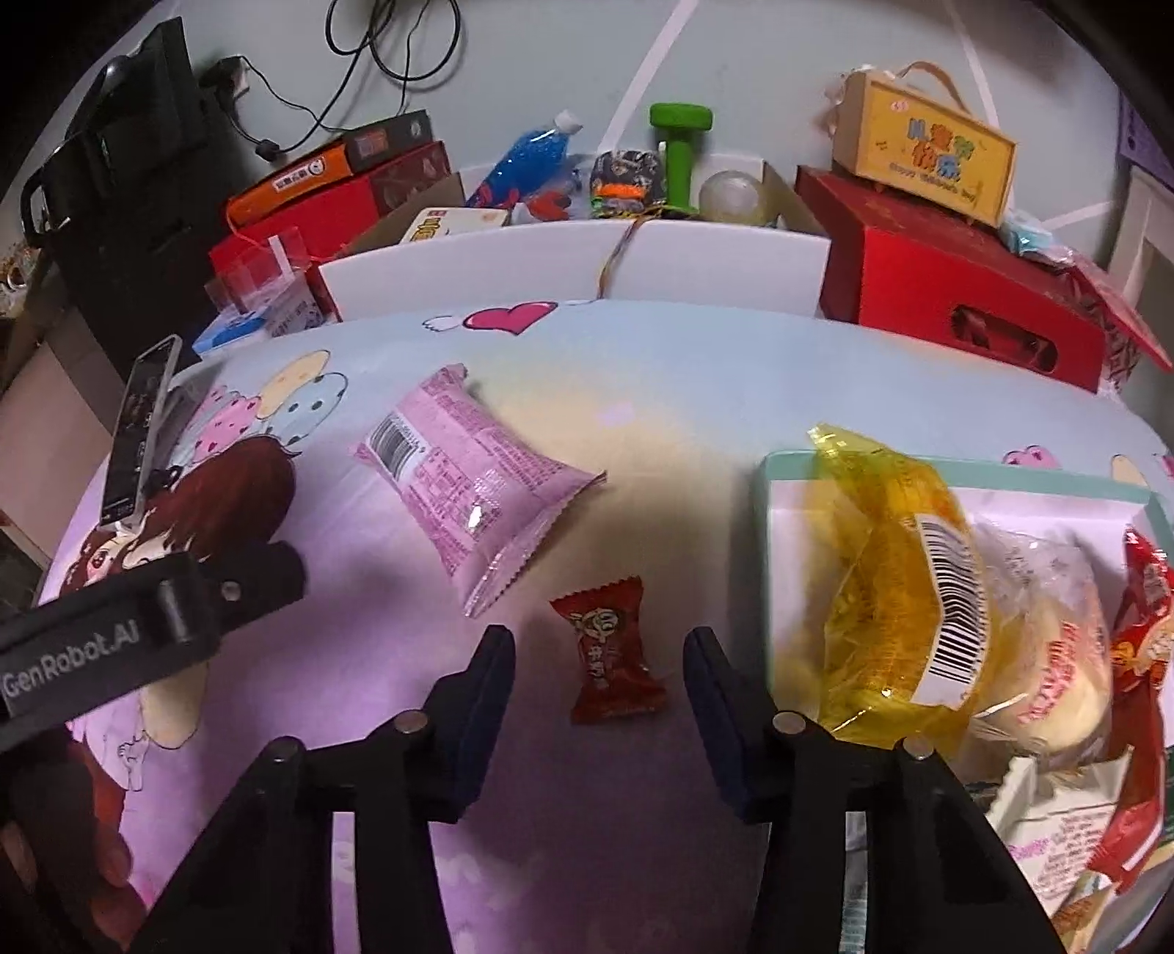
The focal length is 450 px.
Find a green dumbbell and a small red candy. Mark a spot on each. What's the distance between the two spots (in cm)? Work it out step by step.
Green dumbbell: pixel (682, 147), depth ≈ 37.8 cm
Small red candy: pixel (608, 652), depth ≈ 12.7 cm
Gap in the image plane ≈ 47.0 cm
Depth gap = 37.8 - 12.7 = 25.1 cm
Distance = √(gap in the image plane² + depth gap²) = √(47.0² + 25.1²) = 53.3 cm
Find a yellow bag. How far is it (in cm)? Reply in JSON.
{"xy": [880, 579], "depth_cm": 10.2}
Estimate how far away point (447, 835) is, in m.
0.108
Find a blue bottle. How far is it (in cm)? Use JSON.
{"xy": [531, 161], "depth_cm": 39.2}
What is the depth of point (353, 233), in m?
0.369
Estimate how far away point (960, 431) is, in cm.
17.9
